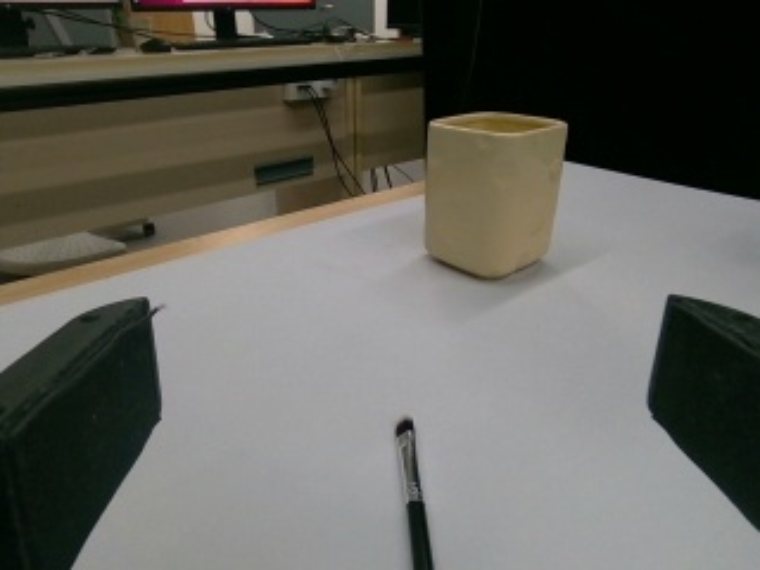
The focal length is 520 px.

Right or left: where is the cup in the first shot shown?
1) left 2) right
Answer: 2) right
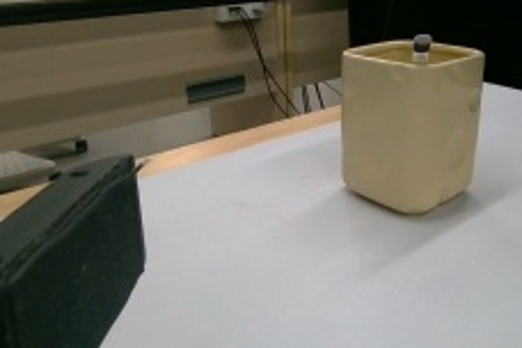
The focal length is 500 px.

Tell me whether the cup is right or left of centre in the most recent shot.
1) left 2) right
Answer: 2) right
